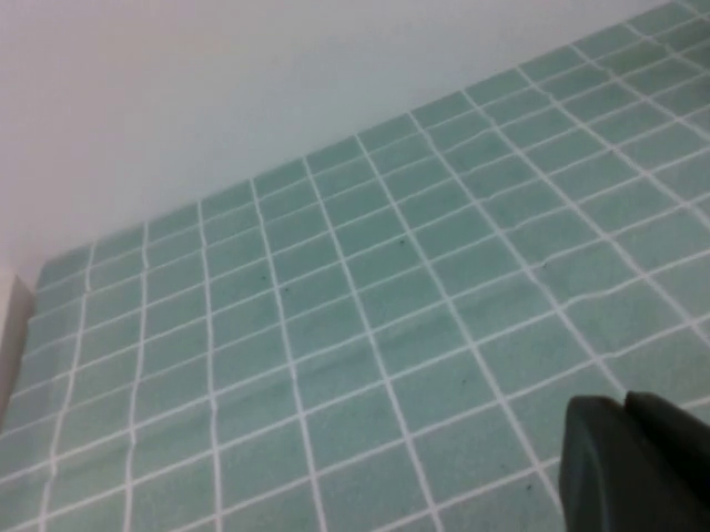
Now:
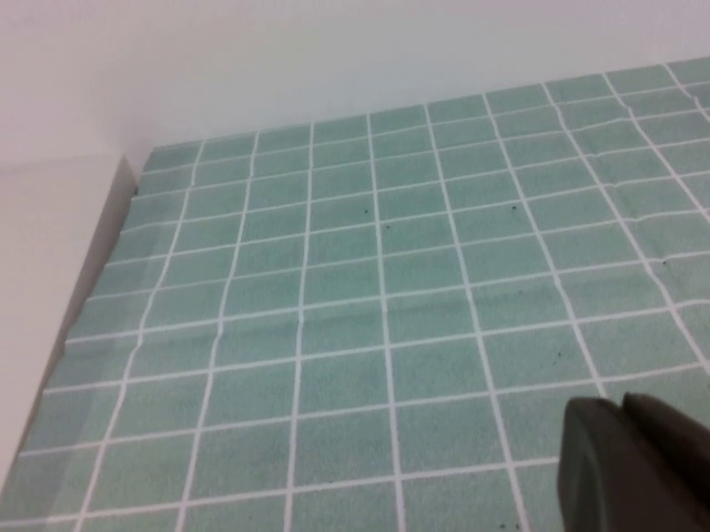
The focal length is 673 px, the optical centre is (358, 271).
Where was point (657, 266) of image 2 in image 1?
[538, 271]
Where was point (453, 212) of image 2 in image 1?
[346, 259]
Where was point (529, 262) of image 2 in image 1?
[423, 293]
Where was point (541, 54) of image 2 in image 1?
[400, 86]
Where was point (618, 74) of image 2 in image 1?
[476, 87]
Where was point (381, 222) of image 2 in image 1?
[279, 286]
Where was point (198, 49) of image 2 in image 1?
[63, 156]
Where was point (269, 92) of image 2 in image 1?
[146, 180]
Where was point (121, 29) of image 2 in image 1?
out of view
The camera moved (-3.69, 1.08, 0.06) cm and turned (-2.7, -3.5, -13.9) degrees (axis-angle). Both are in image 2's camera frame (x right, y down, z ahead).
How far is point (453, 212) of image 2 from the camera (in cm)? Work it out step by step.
In image 1: (346, 259)
Lens distortion: small
With the camera's turn undone = (346, 259) rotated by (2.7, 3.5, 13.9) degrees = (394, 230)
Shift in x = 394 - 453 = -59 px
Pixels from centre = 394 - 358 = 36 px
Depth = (focal length * move right - pixels from centre * move ahead) / shift = (673 * (-3.69) - 36 * 0.06) / (-59) = (-2483.37 - 2.16) / (-59) = -2485.53 / (-59) = 42.1 cm
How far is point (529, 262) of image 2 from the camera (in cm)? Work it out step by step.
In image 1: (423, 293)
Lens distortion: small
With the camera's turn undone = (423, 293) rotated by (2.7, 3.5, 13.9) degrees = (461, 282)
Shift in x = 461 - 529 = -68 px
Pixels from centre = 461 - 358 = 103 px
Depth = (focal length * move right - pixels from centre * move ahead) / shift = (673 * (-3.69) - 103 * 0.06) / (-68) = (-2483.37 - 6.18) / (-68) = -2489.55 / (-68) = 36.6 cm
